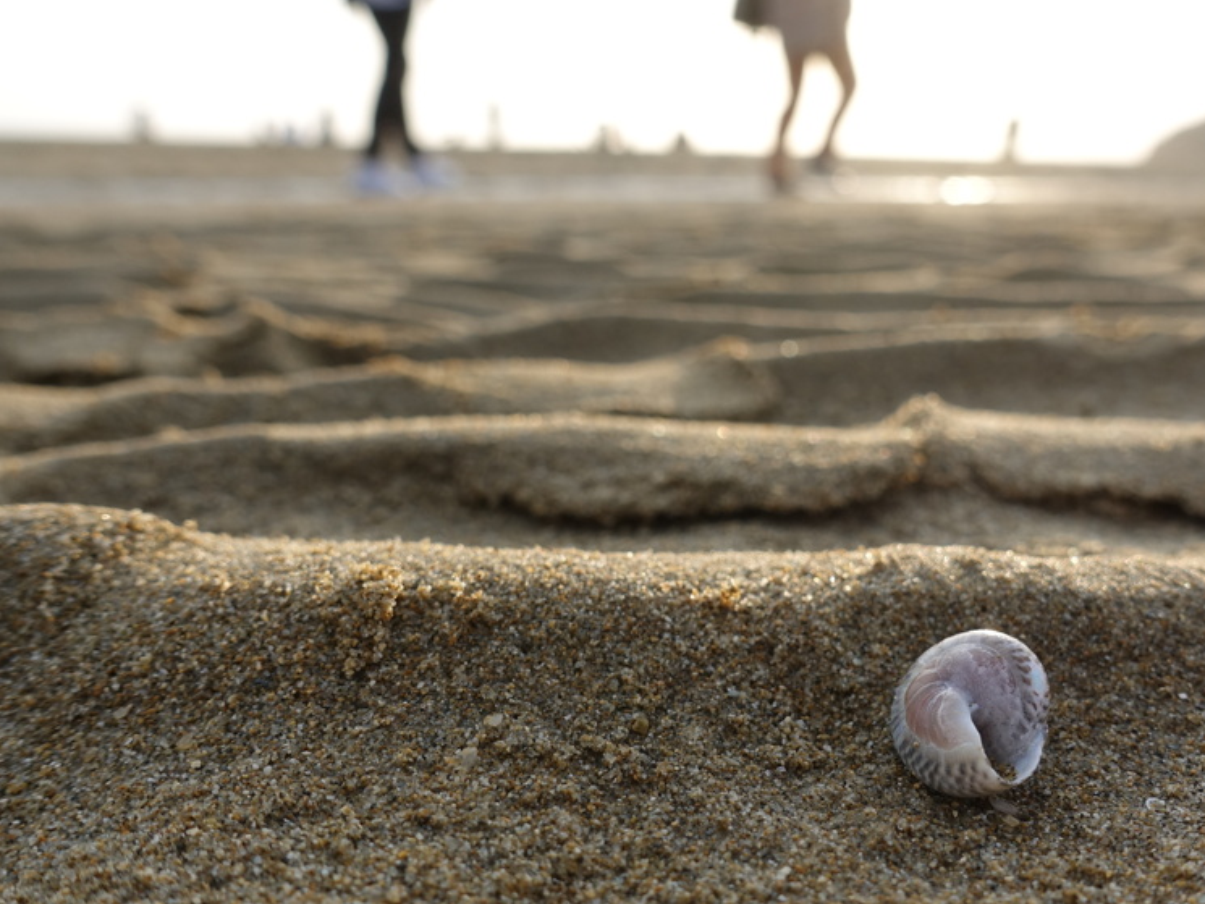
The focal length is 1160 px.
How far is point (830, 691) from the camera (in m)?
0.121
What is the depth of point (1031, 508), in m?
0.145
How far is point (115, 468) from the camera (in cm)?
14.5
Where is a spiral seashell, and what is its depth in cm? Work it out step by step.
Pixel: (972, 715)
Opposite edges: (937, 791), (1006, 636)
Size in pixels = √((1006 − 937)² + (791 − 636)²) = 170 px
True size ≈ 1.7 cm
Depth = focal length × true size ÷ size in pixels = 1160 × 1.7 ÷ 170 = 11.6 cm
